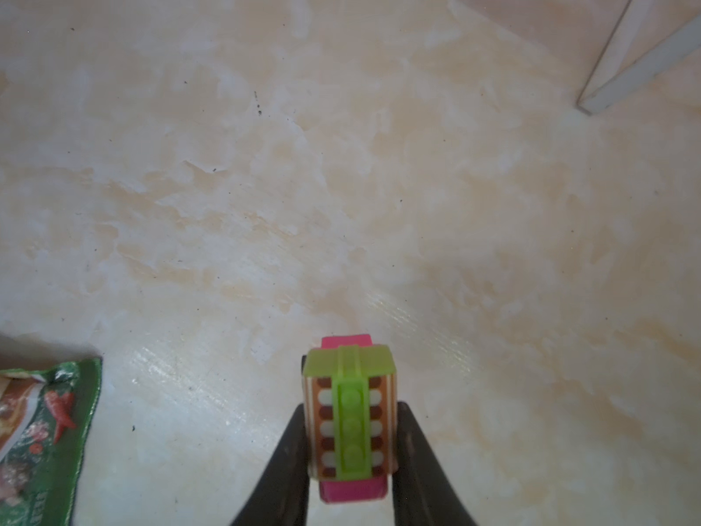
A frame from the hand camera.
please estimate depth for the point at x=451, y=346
6.7 in
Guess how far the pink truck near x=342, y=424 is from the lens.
3.1 in
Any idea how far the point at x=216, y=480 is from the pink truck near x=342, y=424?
5.3 in
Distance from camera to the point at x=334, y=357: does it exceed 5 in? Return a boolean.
false
